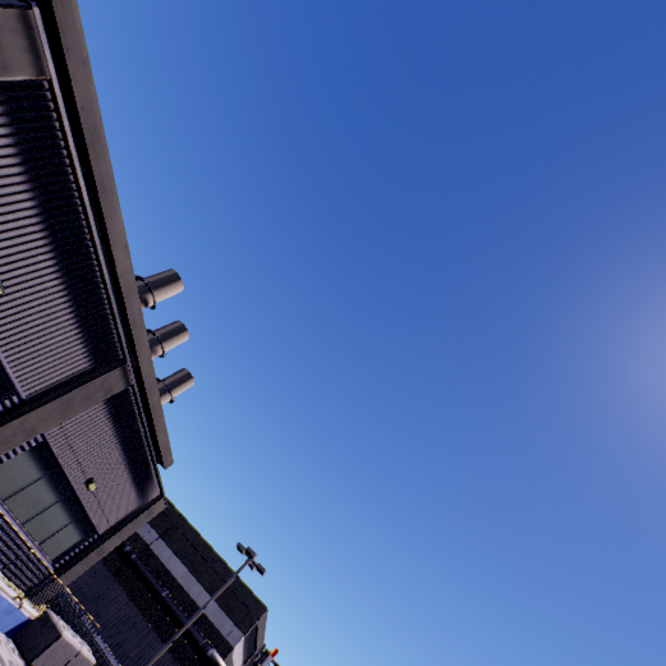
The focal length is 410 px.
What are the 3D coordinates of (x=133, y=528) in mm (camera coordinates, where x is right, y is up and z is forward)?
(-8081, -7898, 16489)

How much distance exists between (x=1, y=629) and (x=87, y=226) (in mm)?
11262

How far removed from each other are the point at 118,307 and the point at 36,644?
13616mm

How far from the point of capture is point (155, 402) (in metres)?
25.1

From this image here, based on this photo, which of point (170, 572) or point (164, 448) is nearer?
point (164, 448)

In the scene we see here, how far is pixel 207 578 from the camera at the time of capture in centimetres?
3418

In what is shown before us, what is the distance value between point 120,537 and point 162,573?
879 inches

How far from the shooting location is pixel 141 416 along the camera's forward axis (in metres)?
13.5

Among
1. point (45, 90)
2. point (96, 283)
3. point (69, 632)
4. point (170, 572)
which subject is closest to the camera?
point (45, 90)

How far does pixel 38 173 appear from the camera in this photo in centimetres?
799

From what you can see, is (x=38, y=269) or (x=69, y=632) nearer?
(x=38, y=269)

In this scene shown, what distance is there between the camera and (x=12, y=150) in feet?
24.6

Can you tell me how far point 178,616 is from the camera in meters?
30.7

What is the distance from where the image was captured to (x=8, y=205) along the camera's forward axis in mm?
7867

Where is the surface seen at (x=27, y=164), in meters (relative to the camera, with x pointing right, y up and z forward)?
(-5.72, 3.13, 7.77)

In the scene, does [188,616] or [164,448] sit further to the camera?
[188,616]

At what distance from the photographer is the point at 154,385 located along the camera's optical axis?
79.6ft

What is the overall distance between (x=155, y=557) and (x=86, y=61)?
35.8 meters

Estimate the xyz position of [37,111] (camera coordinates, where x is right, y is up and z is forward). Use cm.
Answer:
(-532, 396, 749)

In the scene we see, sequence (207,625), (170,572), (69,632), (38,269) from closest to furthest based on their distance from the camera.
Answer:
(38,269) → (69,632) → (207,625) → (170,572)

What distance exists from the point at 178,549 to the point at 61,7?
37.1 meters

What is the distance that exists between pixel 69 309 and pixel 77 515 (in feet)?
27.3

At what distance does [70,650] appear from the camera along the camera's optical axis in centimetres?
1262
